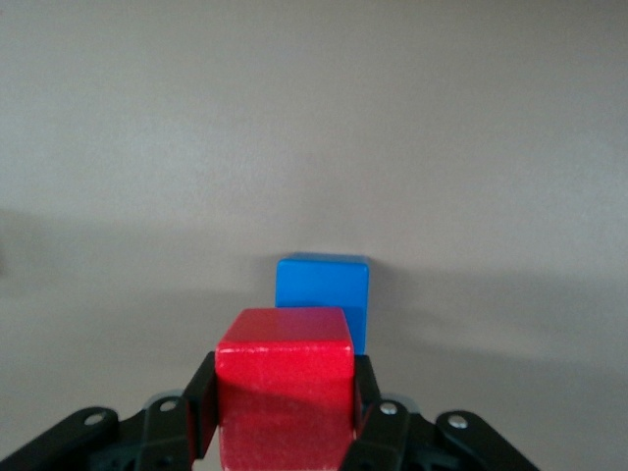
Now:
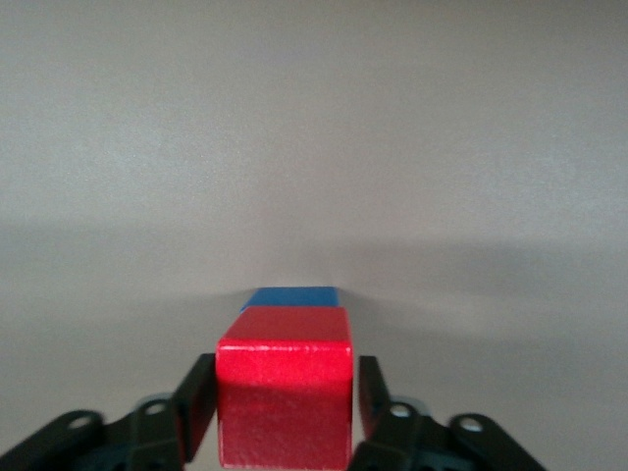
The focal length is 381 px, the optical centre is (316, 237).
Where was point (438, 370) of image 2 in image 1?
[460, 344]
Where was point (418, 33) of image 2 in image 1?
[459, 19]
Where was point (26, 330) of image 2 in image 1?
[87, 277]
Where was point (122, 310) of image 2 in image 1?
[169, 265]
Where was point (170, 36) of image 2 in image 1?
[229, 19]
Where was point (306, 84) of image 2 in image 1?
[349, 65]
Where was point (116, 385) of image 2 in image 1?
[159, 333]
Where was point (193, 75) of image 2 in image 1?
[247, 54]
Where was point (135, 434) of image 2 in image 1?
on the gripper
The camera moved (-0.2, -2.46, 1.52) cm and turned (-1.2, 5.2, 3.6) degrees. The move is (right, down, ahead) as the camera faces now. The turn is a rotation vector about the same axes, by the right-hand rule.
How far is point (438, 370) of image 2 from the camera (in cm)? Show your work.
Same point in image 1: (460, 344)
Lens distortion: small
With the camera's turn undone = (460, 344) rotated by (1.2, -5.2, -3.6) degrees = (427, 325)
Parallax in y = 325 - 370 = -45 px
Pixels from centre = 325 - 237 = 88 px
Depth = (focal length × move down - pixels from centre × move ahead) / parallax = (381 × (-2.46) - 88 × 1.52) / (-45) = (-937.26 - 133.76) / (-45) = -1071.02 / (-45) = 23.8 cm
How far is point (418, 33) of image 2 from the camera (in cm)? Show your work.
Same point in image 1: (459, 19)
Lens distortion: small
With the camera's turn undone = (459, 19) rotated by (1.2, -5.2, -3.6) degrees = (408, 7)
Parallax in y = 7 - 33 = -26 px
Pixels from centre = 7 - 237 = -230 px
Depth = (focal length × move down - pixels from centre × move ahead) / parallax = (381 × (-2.46) - (-230) × 1.52) / (-26) = (-937.26 - (-349.6)) / (-26) = -587.66 / (-26) = 22.6 cm
